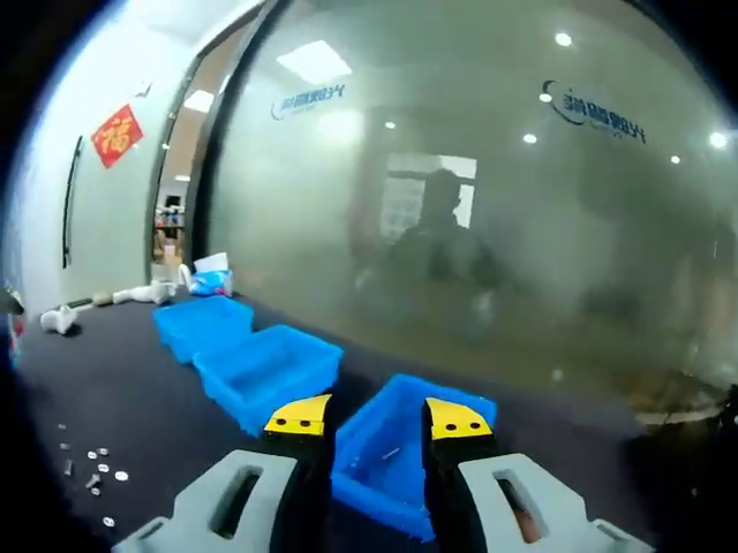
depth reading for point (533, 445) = 21.0 cm.
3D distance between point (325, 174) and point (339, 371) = 37.5 cm.
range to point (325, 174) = 45.5 cm.
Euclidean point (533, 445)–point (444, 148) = 46.2 cm.
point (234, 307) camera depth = 39.5 cm.
